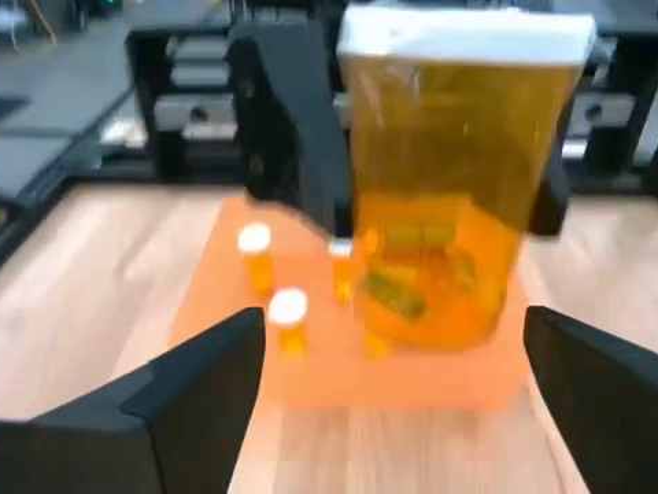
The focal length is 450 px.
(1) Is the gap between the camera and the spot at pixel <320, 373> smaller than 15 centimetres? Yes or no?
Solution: No.
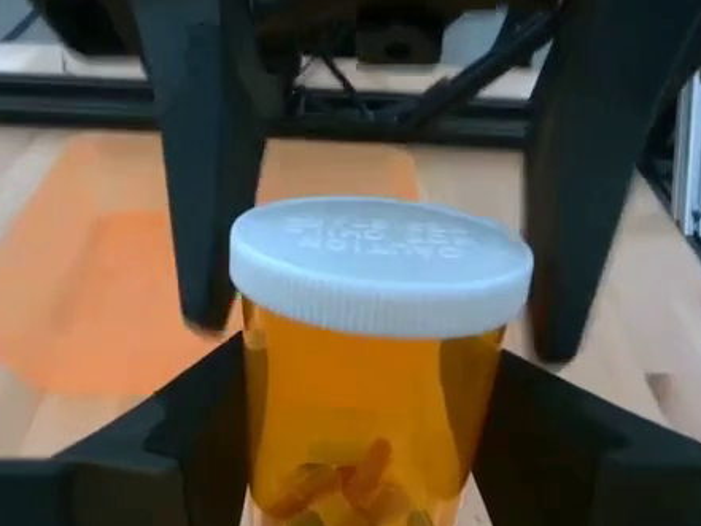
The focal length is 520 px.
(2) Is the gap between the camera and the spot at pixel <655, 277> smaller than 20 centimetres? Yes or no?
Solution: No.
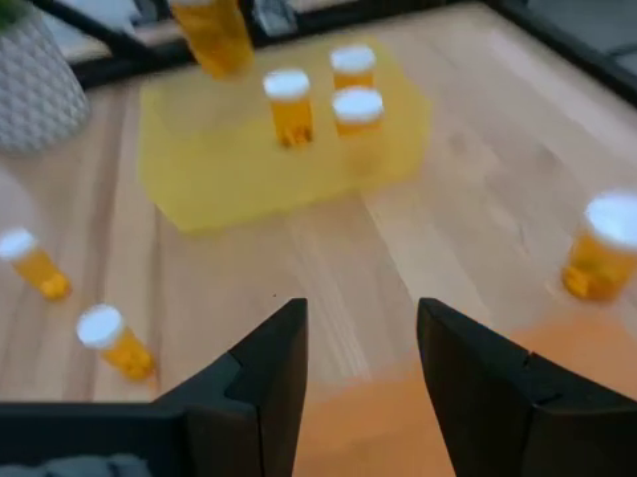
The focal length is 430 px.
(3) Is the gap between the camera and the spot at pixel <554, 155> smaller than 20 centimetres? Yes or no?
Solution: No.
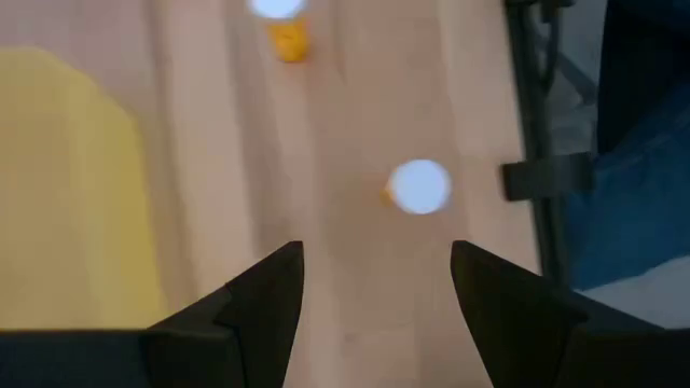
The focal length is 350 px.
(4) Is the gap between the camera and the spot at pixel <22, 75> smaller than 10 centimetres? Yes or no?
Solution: No.
